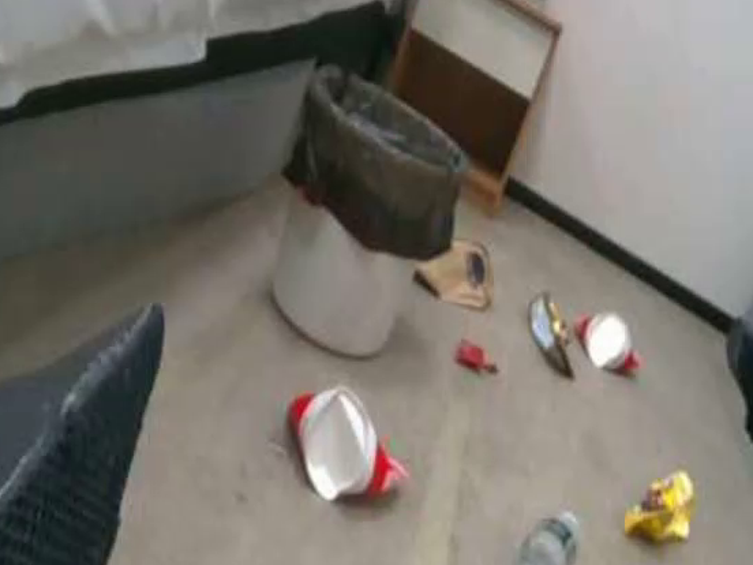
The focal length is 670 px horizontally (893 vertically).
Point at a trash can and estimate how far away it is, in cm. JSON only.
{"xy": [374, 168], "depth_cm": 88.9}
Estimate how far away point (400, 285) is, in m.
1.005
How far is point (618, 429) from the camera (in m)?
1.256
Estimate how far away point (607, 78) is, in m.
2.004
